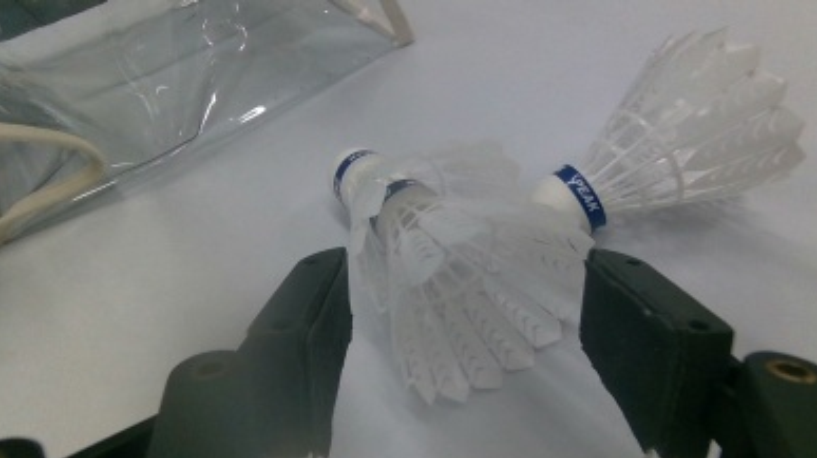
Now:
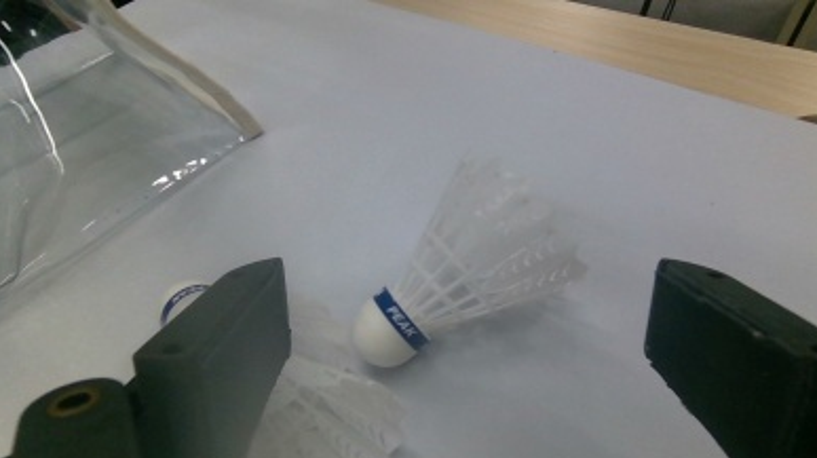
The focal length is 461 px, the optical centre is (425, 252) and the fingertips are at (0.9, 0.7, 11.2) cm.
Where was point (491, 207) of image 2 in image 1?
[708, 81]
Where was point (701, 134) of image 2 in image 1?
out of view
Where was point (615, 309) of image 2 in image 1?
[808, 221]
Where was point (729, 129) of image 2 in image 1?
out of view
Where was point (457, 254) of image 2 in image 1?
[658, 128]
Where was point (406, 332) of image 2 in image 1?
[589, 206]
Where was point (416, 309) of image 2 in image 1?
[602, 184]
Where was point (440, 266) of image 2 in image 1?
[635, 142]
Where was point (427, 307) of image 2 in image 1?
[614, 183]
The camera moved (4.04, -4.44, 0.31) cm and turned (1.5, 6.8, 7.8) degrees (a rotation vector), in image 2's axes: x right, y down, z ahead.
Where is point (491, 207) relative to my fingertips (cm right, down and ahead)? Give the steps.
In image 1: (708, 81)
Lens distortion: small
Corrected for the turn = (708, 81) rotated by (-1.5, -6.8, -7.8) degrees = (613, 73)
Disparity in y = 73 - 207 = -134 px
Pixels from centre = 73 - 252 = -179 px
Depth = (focal length * move down - pixels from centre * move ahead) / disparity = (461 * (-4.44) - (-179) * 0.31) / (-134) = (-2046.84 - (-55.49)) / (-134) = -1991.35 / (-134) = 14.9 cm
Right of the camera = (x - centre x) * depth / focal length = (491 - 425) * 14.9 / 461 = 2.1 cm
Down from the camera = (y - centre y) * depth / focal length = (207 - 252) * 14.9 / 461 = -1.5 cm
From the fingertips = (right, down, depth) - fingertips = (2.1, -1.5, 14.9) - (0.9, 0.7, 11.2) = (1.2, -2.2, 3.7) cm
Between the fingers? no
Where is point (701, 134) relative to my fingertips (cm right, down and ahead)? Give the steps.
In image 1: out of view, so can't triangulate
Depth by eye ~ 22.1 cm
Right of the camera ~ 13.4 cm
Down from the camera ~ -5.7 cm
From the fingertips = (right, down, depth) - fingertips = (13.4, -5.7, 22.1) - (0.9, 0.7, 11.2) = (12.5, -6.4, 10.9) cm
Between the fingers? no
